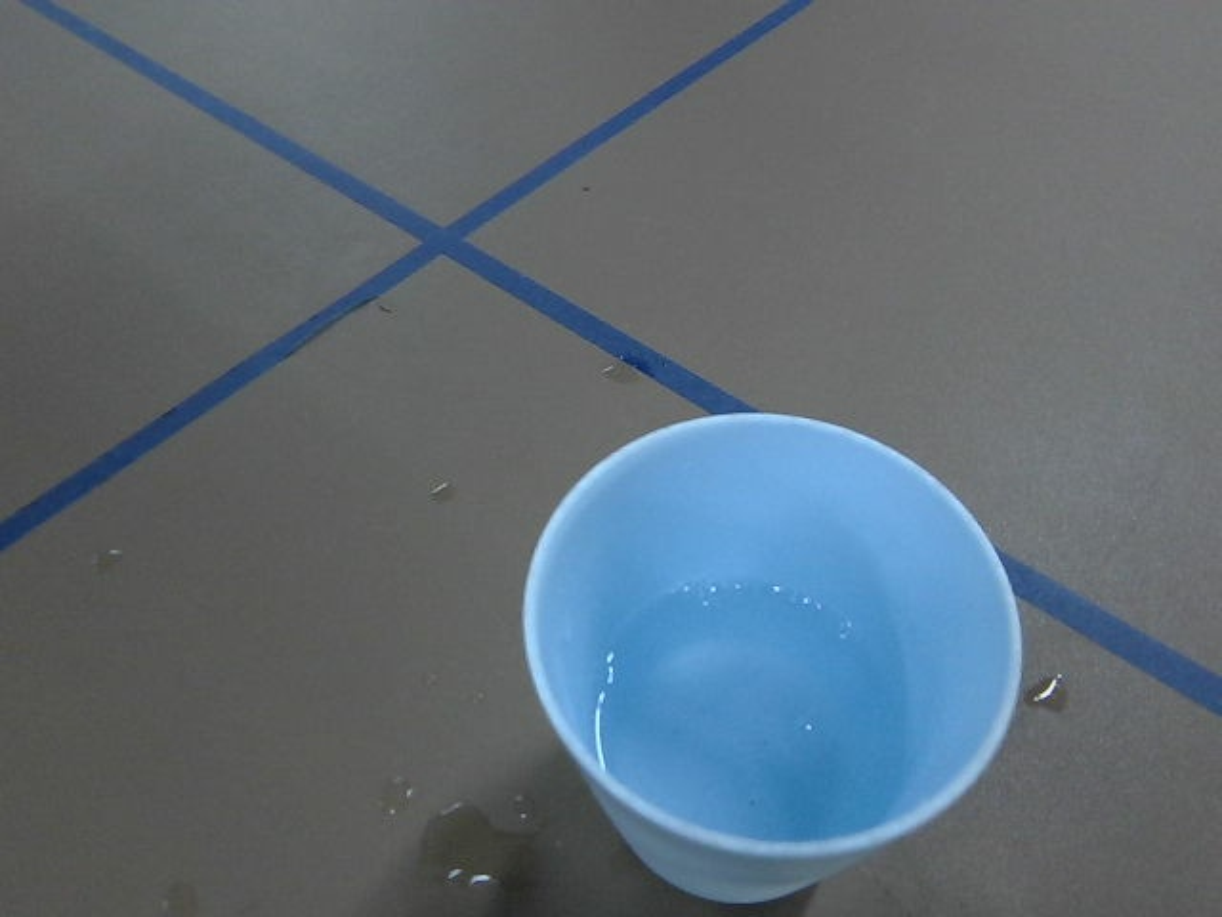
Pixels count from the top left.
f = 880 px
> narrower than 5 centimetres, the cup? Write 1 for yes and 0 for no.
0
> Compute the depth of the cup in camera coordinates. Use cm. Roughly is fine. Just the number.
20
